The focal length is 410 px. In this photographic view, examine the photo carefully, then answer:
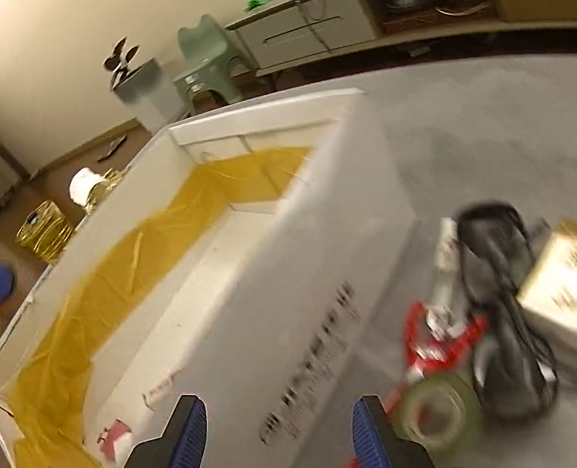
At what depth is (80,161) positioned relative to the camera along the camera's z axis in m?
3.46

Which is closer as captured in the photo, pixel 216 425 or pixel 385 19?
pixel 216 425

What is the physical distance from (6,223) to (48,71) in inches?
78.02

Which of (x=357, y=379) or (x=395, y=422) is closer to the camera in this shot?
(x=395, y=422)

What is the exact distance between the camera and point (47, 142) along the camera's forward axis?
12.596 feet

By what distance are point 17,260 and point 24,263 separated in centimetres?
27.0

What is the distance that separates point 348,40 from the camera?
1.50 metres

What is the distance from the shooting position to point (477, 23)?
120.1 cm

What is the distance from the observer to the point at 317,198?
0.710 ft

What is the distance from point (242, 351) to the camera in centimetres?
18.1

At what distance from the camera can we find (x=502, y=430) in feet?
0.59

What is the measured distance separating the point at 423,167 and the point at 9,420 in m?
0.40

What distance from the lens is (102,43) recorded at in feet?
7.96

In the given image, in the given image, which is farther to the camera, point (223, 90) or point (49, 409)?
point (223, 90)

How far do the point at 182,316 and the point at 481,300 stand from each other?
26.6 cm

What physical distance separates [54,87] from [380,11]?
287.9 centimetres

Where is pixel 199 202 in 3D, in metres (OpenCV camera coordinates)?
(-0.092, -0.034, 0.423)

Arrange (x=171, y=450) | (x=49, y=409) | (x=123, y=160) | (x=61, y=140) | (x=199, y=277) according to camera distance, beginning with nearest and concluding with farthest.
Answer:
(x=171, y=450) → (x=49, y=409) → (x=199, y=277) → (x=123, y=160) → (x=61, y=140)

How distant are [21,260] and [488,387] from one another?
3211 millimetres

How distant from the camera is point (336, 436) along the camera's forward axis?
22.6cm

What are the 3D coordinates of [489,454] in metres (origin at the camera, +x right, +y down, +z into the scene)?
(0.108, 0.111, 0.175)

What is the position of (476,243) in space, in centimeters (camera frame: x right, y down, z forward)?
(11.6, 0.3, 23.8)

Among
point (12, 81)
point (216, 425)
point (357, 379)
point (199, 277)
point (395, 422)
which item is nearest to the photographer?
point (216, 425)
